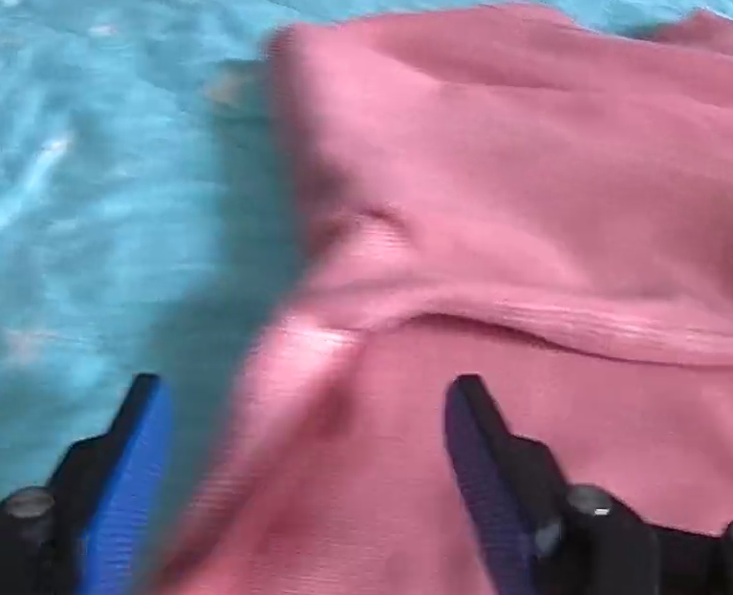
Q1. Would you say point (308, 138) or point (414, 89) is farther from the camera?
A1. point (414, 89)

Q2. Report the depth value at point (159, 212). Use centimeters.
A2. 20.4

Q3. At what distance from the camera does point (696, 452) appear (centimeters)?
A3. 12.7

